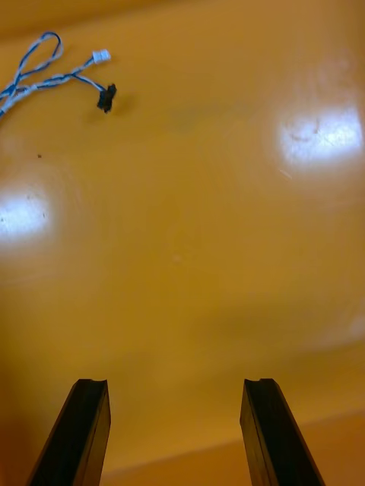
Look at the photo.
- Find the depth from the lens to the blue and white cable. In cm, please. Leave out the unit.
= 16.8
